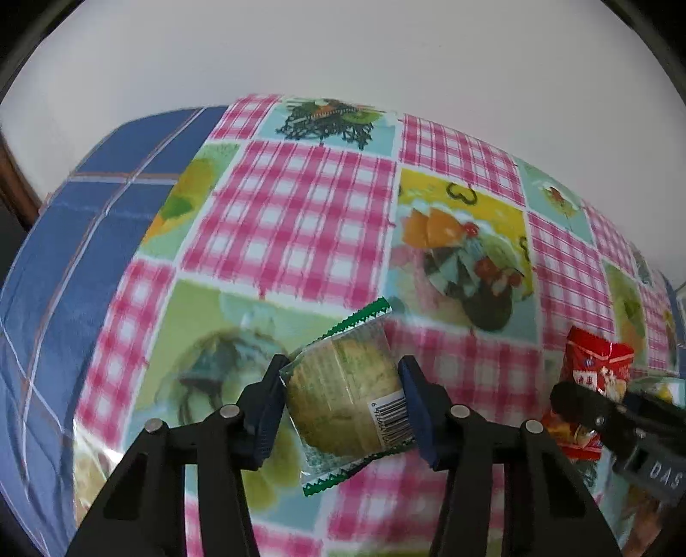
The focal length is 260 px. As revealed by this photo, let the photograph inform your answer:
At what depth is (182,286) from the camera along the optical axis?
5.45 inches

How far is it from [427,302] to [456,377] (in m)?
0.046

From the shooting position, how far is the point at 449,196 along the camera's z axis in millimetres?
176

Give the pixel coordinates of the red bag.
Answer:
[596,369]

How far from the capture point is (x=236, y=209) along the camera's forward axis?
0.528ft

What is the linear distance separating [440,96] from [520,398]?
0.875 ft

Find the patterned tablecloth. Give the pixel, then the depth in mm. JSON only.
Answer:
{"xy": [300, 214], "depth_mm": 162}

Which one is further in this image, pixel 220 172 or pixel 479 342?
pixel 220 172

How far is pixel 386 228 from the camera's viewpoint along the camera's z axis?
0.532 feet

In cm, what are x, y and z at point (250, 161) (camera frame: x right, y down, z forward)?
(-7.1, -10.3, 17.7)

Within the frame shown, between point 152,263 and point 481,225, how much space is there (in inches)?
9.20

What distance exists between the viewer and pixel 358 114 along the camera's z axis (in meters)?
0.200

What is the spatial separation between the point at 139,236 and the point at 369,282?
0.174 meters

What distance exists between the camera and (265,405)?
0.082m

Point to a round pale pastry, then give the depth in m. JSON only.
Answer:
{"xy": [343, 399], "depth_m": 0.101}

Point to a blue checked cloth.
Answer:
(86, 257)

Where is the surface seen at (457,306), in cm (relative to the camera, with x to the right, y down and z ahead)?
(6.9, 0.7, 14.7)

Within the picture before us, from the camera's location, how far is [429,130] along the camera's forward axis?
0.665 feet

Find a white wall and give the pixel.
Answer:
(343,52)

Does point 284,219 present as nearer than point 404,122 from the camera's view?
Yes

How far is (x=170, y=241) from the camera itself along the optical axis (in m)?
0.150
